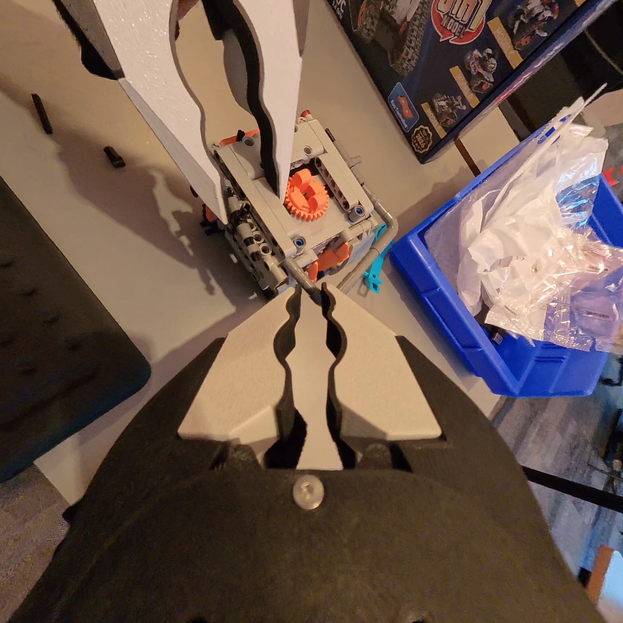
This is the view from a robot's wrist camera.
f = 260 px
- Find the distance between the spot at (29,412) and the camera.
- Roughly 15.6 cm.
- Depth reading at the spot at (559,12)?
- Roughly 21.1 cm.
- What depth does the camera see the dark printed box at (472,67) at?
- Roughly 26.8 cm.
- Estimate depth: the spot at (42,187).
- Roughly 19.4 cm.
